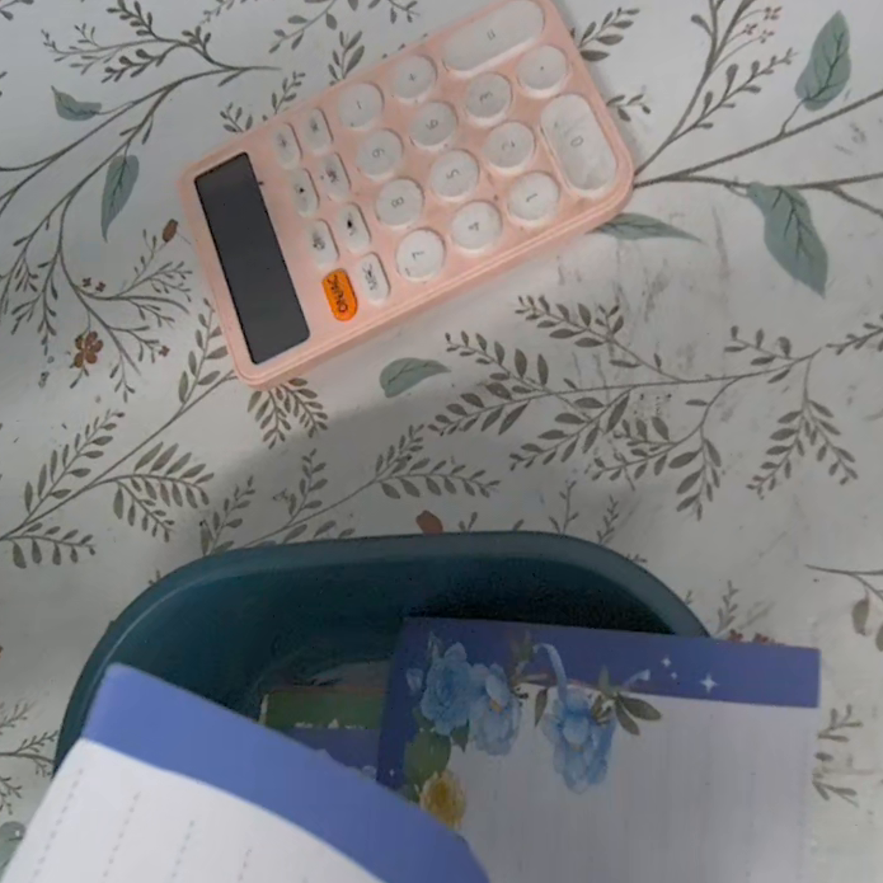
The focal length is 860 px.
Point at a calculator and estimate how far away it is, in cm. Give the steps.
Pixel: (388, 193)
Opposite edges: (206, 281), (597, 88)
Size in the image = √((597 - 206)² + (281 - 88)²) = 436 px
Actual size ≈ 14.1 cm
Distance from the camera = focal length · actual size / size in the image = 860 · 14.1 / 436 = 27.8 cm
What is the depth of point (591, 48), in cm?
28.7
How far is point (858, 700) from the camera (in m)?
0.228
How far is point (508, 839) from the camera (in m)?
0.196
